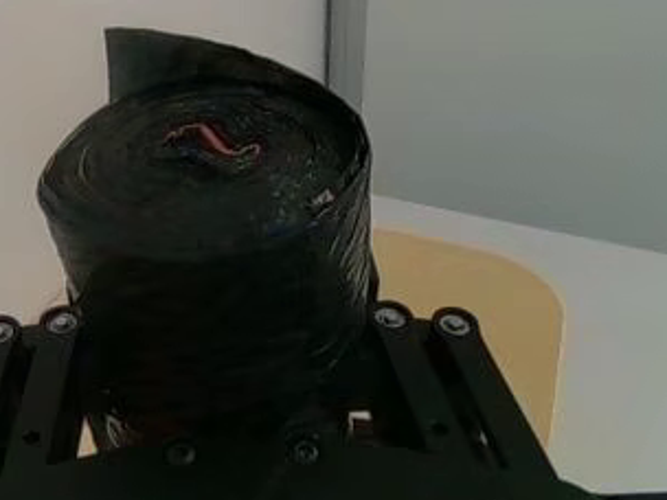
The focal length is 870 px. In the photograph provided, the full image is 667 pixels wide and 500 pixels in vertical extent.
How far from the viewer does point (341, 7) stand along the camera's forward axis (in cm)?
77.8

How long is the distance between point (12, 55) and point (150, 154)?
27.5 cm

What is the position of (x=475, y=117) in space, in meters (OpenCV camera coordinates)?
(0.125, -0.120, 0.798)

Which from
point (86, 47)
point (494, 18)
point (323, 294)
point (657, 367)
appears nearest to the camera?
point (323, 294)

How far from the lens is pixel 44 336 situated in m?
0.14

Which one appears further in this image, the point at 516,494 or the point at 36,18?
the point at 36,18

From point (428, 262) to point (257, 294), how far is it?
404mm

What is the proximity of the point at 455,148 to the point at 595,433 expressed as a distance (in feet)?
1.22

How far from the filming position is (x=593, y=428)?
0.50m

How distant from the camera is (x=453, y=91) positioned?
2.594 ft

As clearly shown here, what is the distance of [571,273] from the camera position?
2.057ft

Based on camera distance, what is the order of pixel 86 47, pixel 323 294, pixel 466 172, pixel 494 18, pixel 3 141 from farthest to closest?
pixel 466 172 → pixel 494 18 → pixel 86 47 → pixel 3 141 → pixel 323 294

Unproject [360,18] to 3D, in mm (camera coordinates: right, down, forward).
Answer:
(24, -209, 779)

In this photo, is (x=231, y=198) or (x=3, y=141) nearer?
(x=231, y=198)

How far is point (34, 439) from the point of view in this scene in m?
0.13

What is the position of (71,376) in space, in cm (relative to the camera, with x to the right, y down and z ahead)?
(-4.3, 2.1, 13.9)

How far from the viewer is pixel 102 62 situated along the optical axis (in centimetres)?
44.9

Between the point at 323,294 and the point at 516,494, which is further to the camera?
the point at 323,294

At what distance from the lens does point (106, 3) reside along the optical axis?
440 mm

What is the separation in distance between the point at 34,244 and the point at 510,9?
477mm

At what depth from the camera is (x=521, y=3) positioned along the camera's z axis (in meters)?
0.73

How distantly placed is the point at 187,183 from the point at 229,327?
24 millimetres

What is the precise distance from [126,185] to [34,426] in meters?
0.04
